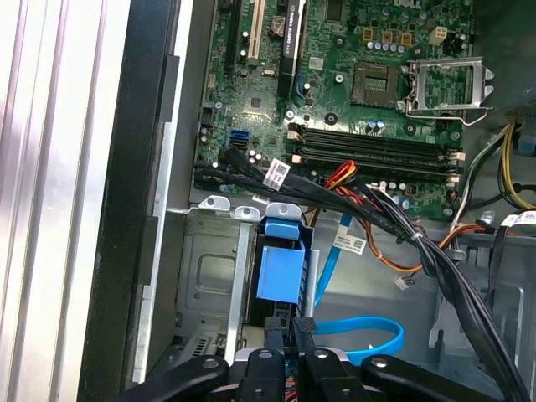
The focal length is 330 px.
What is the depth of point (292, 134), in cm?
29.1
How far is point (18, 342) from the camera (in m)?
0.318
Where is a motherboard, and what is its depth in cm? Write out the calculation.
Pixel: (368, 100)
Edge pixels: (207, 76), (460, 111)
Apparent size = sqrt((460 - 207)^2 + (111 - 76)^2) = 255 px
True size ≈ 23.4 cm
Depth = focal length * true size / apparent size = 330 * 23.4 / 255 = 30.3 cm
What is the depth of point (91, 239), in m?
0.323
